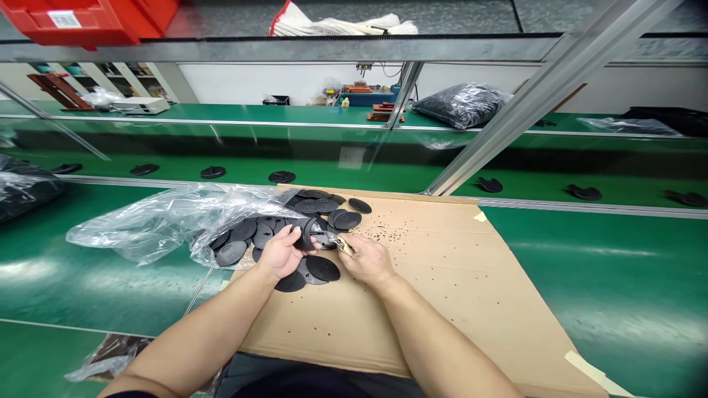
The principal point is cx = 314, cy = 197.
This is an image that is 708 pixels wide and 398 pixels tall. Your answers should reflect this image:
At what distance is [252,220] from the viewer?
1.390 feet

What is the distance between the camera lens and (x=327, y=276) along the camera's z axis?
1.073 ft

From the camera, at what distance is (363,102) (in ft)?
4.14

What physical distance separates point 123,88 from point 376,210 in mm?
3620

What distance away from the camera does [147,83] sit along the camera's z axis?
2.25 metres

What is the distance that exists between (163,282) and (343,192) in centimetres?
47.5

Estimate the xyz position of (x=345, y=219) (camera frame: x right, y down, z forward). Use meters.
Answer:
(0.075, 0.070, 0.416)

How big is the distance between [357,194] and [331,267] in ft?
0.86

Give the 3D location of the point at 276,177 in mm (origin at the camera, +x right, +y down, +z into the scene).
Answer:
(-124, -89, 570)

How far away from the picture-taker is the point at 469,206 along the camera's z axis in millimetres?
461

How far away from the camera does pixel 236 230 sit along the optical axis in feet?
1.31

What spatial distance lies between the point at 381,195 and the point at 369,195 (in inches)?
1.41

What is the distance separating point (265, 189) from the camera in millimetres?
459

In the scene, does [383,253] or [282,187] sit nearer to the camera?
[383,253]

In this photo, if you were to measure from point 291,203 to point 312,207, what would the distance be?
54 mm

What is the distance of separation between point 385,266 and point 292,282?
0.17 m

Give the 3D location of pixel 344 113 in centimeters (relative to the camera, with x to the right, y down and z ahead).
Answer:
(25.1, -93.1, 144.6)

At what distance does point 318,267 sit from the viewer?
0.34 meters

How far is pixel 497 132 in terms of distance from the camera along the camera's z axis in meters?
0.29
